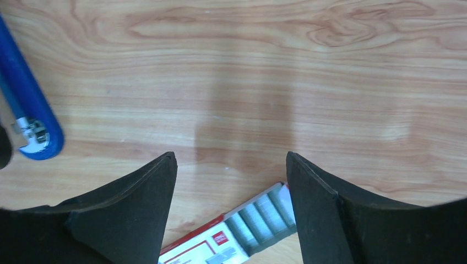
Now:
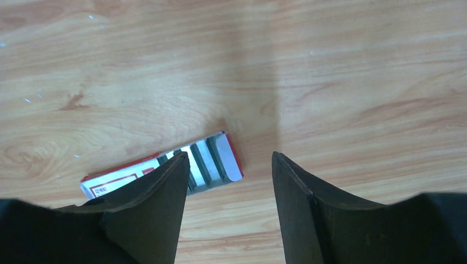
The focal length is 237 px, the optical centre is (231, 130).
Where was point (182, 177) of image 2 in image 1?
on the gripper
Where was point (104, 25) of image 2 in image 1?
[235, 177]
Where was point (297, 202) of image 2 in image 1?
on the gripper
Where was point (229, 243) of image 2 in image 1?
out of view
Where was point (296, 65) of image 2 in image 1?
hidden
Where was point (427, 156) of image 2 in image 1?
out of view
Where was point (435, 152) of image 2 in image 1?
out of view
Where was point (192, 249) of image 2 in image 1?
out of view
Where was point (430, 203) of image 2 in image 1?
on the gripper
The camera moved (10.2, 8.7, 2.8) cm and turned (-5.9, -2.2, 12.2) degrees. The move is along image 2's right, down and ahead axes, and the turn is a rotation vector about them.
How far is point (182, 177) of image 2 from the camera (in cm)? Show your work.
Same point in image 1: it moves with the camera, so can't triangulate
Estimated depth ≈ 12.8 cm
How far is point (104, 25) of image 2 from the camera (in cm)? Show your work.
Same point in image 1: (235, 177)
Lens distortion: small
With the camera's turn undone = (235, 177) rotated by (5.9, 2.2, -12.2) degrees = (251, 149)
Parallax in x = 251 − 104 = 147 px
Pixels from centre = 251 − 231 = 20 px
Depth = (focal length × move right − pixels from centre × move ahead) ÷ parallax = (237 × 10.2 − 20 × 2.8) ÷ 147 = (2417.4 − 56) ÷ 147 = 2361.4 ÷ 147 = 16.1 cm
